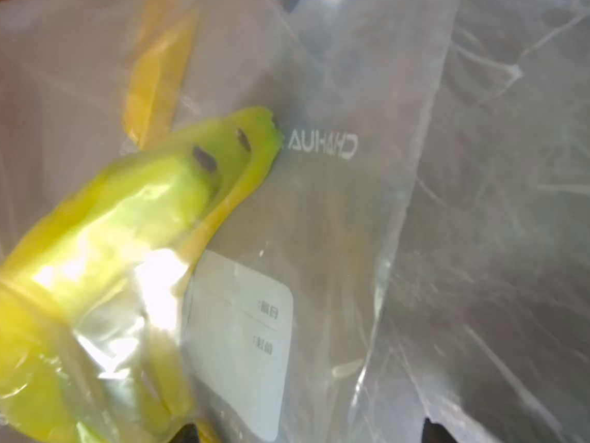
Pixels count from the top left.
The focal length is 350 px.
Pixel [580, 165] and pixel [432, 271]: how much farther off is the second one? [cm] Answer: 2.5 centimeters.
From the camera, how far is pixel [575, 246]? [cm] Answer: 8.4 centimeters.
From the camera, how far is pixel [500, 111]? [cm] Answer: 9.5 centimeters.
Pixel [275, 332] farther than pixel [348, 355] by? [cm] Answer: 2.6 centimeters.
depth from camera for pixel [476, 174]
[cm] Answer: 9.9 centimeters.
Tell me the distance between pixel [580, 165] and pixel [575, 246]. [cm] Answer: 1.9 centimeters.
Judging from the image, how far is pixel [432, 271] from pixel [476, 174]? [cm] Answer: 3.0 centimeters.
